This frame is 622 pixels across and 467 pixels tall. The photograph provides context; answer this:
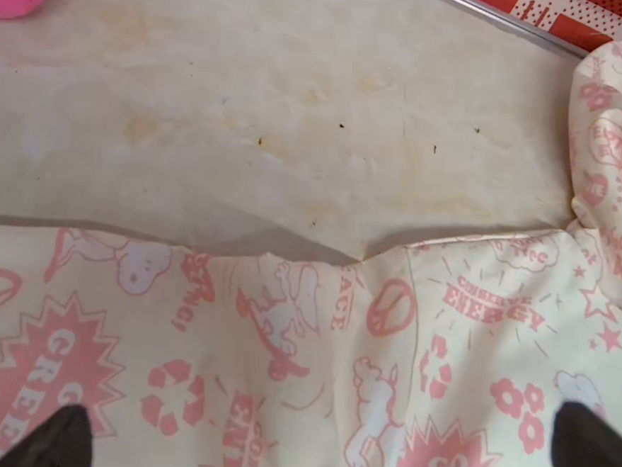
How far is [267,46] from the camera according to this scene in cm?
32.5

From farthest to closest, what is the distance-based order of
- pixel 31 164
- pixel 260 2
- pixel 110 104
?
pixel 260 2 → pixel 110 104 → pixel 31 164

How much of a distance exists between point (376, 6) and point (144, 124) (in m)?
0.223

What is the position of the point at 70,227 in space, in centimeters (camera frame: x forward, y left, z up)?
(24.0, 11.9, 0.4)

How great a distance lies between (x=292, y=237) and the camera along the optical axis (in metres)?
0.275

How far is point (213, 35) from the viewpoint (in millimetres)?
314

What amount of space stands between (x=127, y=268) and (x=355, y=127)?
171mm

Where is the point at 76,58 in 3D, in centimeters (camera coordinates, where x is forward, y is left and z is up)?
(27.5, 13.9, 9.8)

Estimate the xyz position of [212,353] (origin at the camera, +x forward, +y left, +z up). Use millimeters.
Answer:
(232, 45, -50)

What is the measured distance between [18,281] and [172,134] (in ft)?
0.354

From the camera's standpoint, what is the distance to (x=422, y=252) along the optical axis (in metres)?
0.276

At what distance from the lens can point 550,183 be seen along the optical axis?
362 millimetres

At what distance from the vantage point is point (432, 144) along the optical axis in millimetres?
339

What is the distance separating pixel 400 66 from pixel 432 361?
20.9 cm

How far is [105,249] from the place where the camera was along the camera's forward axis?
8.99 inches

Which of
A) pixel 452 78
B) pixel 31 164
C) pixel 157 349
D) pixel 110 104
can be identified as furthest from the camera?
pixel 452 78

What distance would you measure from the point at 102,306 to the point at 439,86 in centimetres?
28.1

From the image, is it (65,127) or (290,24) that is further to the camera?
(290,24)

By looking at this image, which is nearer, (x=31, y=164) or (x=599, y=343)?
(x=31, y=164)

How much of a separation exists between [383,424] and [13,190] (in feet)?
0.692

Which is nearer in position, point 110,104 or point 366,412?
point 366,412

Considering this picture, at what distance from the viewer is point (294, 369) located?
0.681 feet

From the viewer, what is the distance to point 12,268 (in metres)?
0.211
